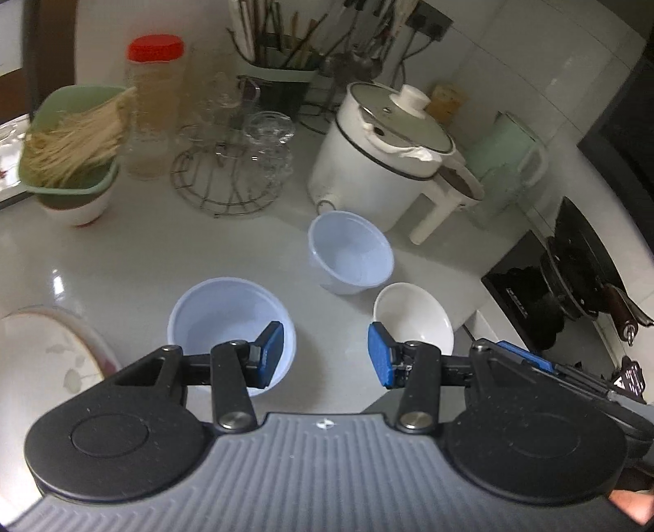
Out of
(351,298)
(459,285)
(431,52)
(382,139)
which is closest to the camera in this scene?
(382,139)

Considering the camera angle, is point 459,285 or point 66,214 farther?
point 459,285

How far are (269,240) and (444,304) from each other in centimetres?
28.7

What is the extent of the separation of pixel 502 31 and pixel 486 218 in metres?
0.709

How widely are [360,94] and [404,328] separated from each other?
32.0 cm

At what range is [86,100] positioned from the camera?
0.771ft

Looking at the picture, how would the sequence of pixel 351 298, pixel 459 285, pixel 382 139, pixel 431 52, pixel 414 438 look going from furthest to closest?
pixel 431 52
pixel 459 285
pixel 351 298
pixel 382 139
pixel 414 438

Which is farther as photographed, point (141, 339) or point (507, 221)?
point (507, 221)

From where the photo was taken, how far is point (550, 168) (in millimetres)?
771

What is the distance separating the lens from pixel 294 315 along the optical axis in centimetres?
35.8

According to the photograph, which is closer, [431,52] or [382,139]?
[382,139]

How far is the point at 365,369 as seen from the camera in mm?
352

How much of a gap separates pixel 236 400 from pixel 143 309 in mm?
278

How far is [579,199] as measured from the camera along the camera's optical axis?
0.719 meters

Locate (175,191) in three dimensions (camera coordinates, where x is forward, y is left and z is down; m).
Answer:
(0.387, 0.212, -0.104)

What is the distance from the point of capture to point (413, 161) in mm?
360

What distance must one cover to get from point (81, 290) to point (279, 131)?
29.3 centimetres

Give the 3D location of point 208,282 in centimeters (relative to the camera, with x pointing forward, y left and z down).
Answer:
(28.4, 11.5, 1.6)

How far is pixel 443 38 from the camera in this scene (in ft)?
2.256

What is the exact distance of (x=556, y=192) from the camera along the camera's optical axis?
2.566 ft

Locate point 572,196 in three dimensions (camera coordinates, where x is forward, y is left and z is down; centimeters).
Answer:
(73.6, -78.7, -21.7)

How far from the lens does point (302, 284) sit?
1.270 ft

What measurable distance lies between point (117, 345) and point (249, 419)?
27.6 cm
